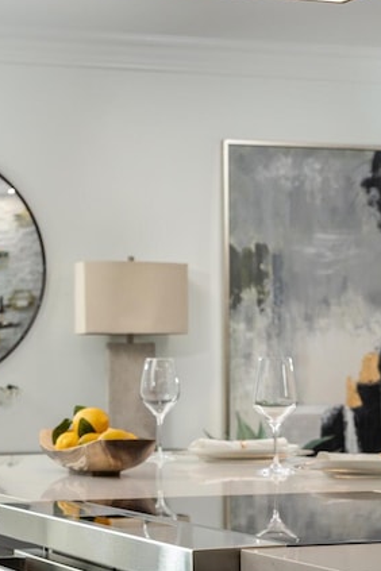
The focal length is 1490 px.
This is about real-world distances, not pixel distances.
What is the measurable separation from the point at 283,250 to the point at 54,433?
3456mm

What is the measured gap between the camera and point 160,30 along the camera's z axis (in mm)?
6429

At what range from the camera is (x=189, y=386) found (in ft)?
21.7

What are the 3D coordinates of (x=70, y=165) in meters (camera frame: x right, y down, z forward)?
(-0.52, -0.52, 6.53)

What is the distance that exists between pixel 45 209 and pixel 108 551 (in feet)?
14.8

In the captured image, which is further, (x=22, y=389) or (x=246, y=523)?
(x=22, y=389)

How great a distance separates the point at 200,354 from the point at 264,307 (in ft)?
1.17

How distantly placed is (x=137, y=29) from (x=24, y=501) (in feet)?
13.6

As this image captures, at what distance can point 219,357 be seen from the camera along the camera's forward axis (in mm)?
6664

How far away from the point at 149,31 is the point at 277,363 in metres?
4.06

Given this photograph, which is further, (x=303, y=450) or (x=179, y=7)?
(x=179, y=7)

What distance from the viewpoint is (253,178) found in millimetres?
6733

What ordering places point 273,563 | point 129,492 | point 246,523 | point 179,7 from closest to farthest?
point 273,563 → point 246,523 → point 129,492 → point 179,7

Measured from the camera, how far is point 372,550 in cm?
174

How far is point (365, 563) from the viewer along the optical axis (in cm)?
161

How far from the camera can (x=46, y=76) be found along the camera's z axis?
6529mm

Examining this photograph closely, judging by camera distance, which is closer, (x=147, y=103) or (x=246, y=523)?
(x=246, y=523)

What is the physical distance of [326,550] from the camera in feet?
5.71

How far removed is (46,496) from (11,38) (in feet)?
13.4

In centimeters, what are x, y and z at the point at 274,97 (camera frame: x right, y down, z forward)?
(38, -85, 681)

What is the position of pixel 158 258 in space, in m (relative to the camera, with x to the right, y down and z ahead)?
(-0.14, -0.12, 6.62)

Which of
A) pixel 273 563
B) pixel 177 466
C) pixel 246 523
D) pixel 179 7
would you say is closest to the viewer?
pixel 273 563

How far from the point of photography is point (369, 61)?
6.95 meters
